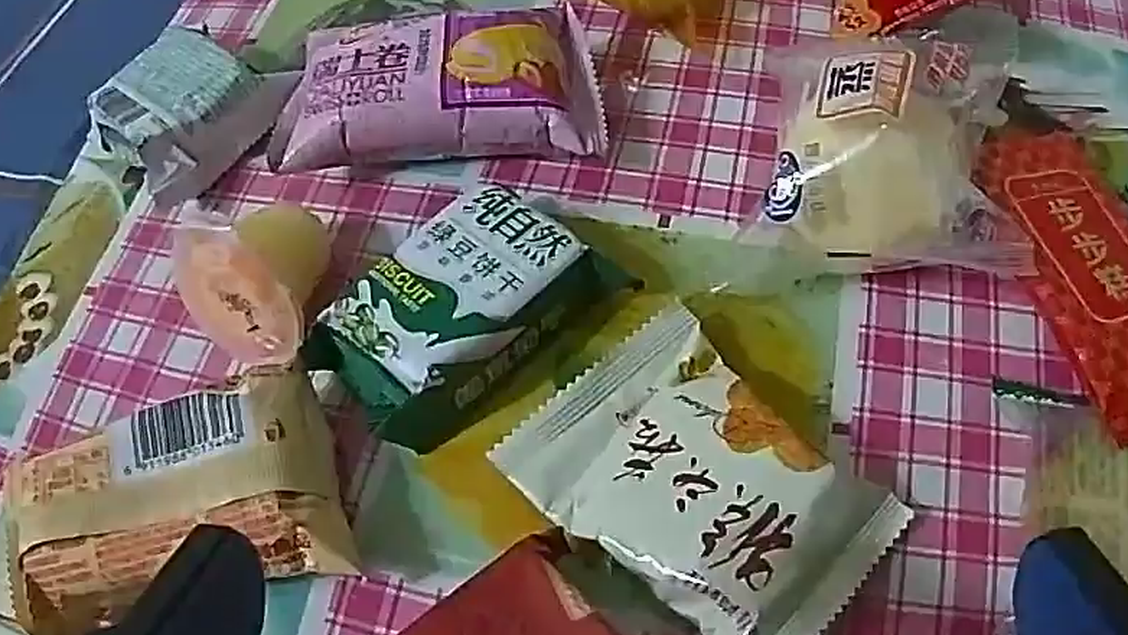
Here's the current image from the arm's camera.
To end up at the long red pack located at (1109, 286), should the purple roll pack located at (439, 91) be nudged left or right?
[A] left
[B] right
Answer: B
For the green biscuit pack located at (468, 315) to end up at the long red pack located at (1109, 286), does it shift right or left?
[A] right
[B] left
Answer: A
can you tell me if the green biscuit pack located at (468, 315) is down or up from the purple roll pack located at (439, 91) in the picture?
[A] up
[B] down
Answer: B
